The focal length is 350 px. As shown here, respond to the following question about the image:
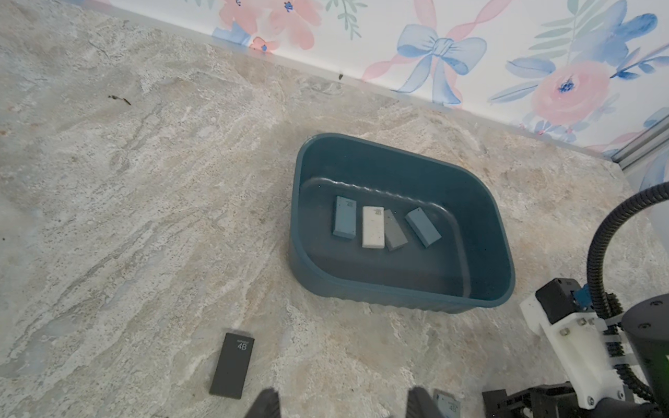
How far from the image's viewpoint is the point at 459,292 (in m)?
0.412

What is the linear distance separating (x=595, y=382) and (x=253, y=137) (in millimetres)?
396

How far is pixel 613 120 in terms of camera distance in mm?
667

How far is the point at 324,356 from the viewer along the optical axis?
329mm

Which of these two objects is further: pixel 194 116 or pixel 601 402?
pixel 194 116

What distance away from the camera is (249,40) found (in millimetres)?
519

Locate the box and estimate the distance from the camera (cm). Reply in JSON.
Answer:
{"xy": [302, 166], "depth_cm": 34.4}

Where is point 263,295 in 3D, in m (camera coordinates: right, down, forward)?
(-0.066, 0.077, 0.338)

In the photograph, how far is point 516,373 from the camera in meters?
0.388

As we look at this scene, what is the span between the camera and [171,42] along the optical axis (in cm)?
45.5

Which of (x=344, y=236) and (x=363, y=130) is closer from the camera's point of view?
(x=344, y=236)

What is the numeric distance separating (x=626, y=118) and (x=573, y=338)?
1.964ft

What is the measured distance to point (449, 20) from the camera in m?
0.505

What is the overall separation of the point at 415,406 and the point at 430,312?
1.057 feet

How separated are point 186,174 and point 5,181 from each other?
0.143m

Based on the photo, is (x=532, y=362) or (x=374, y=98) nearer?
(x=532, y=362)

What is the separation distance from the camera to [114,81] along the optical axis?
0.399 metres

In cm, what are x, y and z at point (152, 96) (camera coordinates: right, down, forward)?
(-20.7, -12.0, 40.5)
